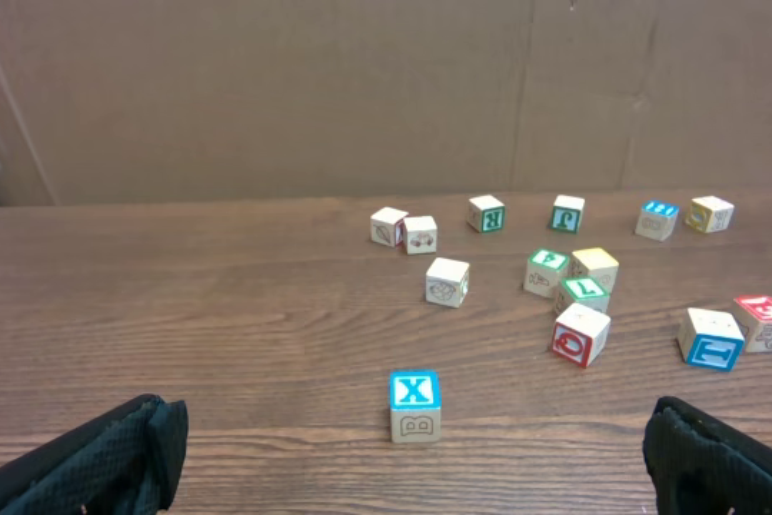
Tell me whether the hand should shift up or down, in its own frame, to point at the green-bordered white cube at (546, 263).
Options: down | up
down
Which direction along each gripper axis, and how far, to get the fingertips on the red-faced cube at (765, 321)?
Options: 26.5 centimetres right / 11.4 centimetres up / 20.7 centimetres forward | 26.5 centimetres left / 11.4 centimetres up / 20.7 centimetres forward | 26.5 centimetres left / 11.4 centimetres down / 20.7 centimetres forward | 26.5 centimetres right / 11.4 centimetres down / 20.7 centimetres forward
26.5 centimetres right / 11.4 centimetres down / 20.7 centimetres forward
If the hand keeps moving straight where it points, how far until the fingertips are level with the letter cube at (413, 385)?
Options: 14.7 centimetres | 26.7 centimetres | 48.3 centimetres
14.7 centimetres
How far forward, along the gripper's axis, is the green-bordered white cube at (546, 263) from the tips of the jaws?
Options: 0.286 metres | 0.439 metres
0.286 metres
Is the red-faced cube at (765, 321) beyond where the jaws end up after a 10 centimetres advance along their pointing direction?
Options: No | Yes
Yes
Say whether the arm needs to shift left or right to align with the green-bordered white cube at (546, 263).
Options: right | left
right
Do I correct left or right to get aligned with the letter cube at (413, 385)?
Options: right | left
right
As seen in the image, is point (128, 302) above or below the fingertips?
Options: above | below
above
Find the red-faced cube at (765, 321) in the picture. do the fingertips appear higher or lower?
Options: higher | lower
lower
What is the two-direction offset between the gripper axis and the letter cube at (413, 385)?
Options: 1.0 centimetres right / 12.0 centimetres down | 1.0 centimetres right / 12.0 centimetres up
1.0 centimetres right / 12.0 centimetres down
